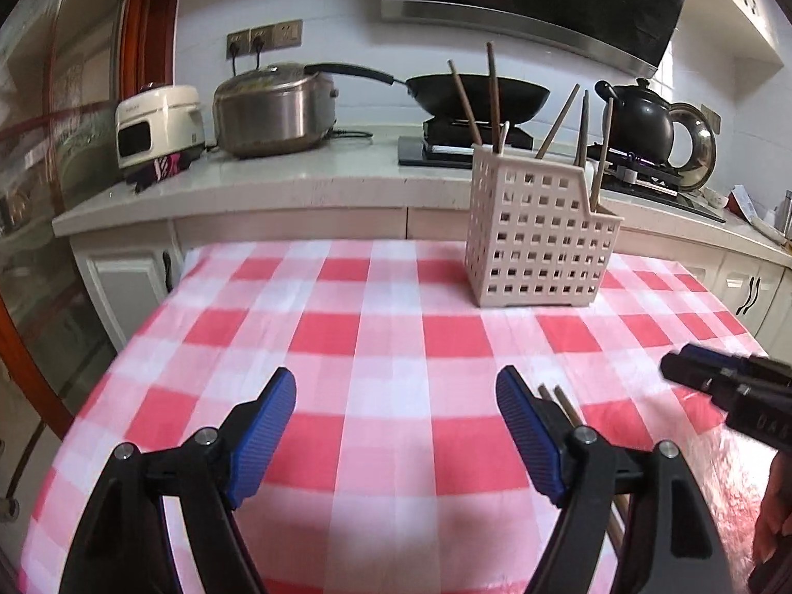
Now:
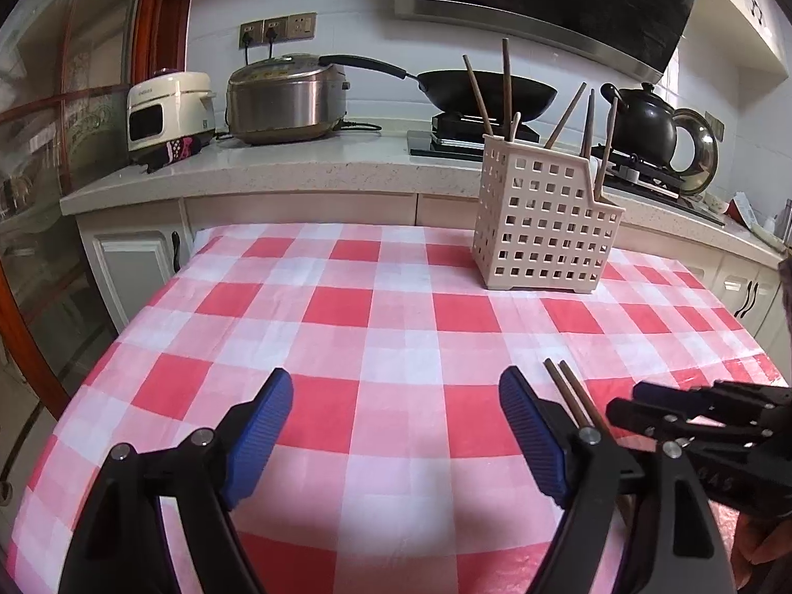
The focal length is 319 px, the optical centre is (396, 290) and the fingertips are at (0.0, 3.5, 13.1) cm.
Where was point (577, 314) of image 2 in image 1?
[574, 330]
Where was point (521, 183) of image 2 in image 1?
[511, 198]
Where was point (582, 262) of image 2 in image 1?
[579, 275]
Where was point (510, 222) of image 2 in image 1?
[501, 238]
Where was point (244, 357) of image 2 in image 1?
[231, 389]
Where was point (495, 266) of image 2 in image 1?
[487, 284]
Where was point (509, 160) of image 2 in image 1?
[499, 174]
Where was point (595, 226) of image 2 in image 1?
[592, 237]
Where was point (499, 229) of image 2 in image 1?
[490, 246]
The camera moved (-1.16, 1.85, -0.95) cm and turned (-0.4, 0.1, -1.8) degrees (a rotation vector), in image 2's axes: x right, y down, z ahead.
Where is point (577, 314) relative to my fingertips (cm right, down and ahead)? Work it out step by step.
Match in image 1: (574, 330)
Lens distortion: too large to triangulate
Depth by eye ~ 28.4 cm
Right of the camera ~ 18.2 cm
Down from the camera ~ 2.4 cm
Offset = (right, down, depth) - fingertips = (18.2, 2.4, 28.4) - (0.0, 3.5, 13.1) = (18.2, -1.1, 15.3) cm
Is that point where the fingertips would close? no
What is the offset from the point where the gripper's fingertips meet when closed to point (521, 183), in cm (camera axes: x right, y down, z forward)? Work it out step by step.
Match in image 1: (511, 198)
Lens distortion: too large to triangulate
Depth by eye ~ 25.4 cm
Right of the camera ~ 11.0 cm
Down from the camera ~ -9.4 cm
Offset = (right, down, depth) - fingertips = (11.0, -9.4, 25.4) - (0.0, 3.5, 13.1) = (11.0, -12.9, 12.3) cm
Is that point where the fingertips would close? no
